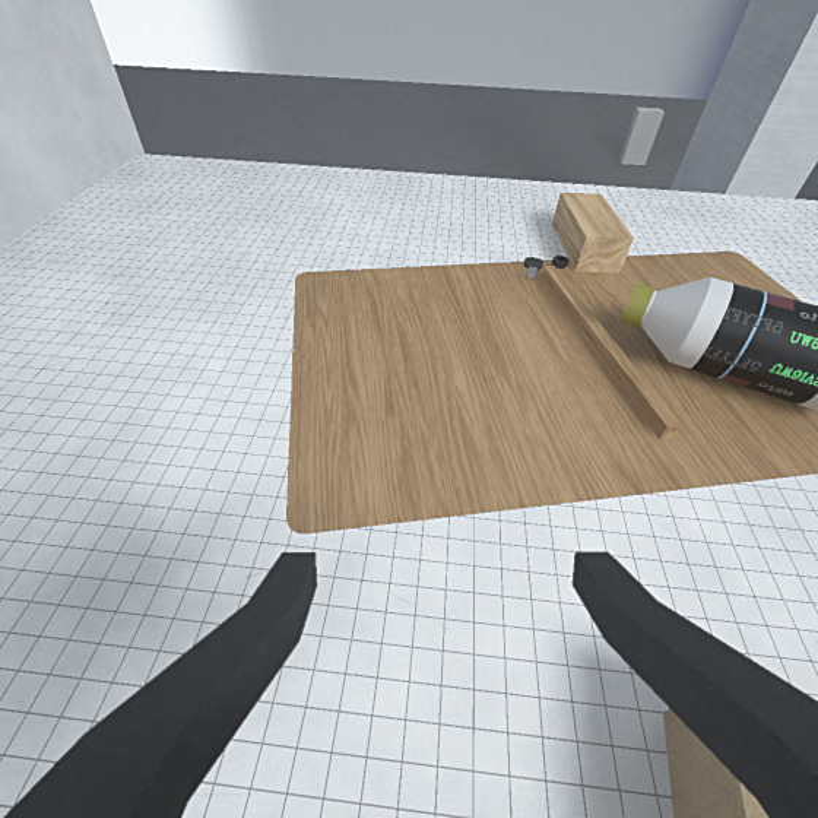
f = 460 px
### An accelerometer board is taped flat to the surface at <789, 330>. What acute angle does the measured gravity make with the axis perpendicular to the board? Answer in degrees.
40 degrees.

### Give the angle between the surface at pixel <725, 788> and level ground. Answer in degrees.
90 degrees.

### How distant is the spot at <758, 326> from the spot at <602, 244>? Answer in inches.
6.5in.

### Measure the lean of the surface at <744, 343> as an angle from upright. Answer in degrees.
22 degrees.

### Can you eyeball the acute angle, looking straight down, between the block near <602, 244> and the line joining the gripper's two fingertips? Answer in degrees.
89 degrees.

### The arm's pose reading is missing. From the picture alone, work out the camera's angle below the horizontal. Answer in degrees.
46 degrees.

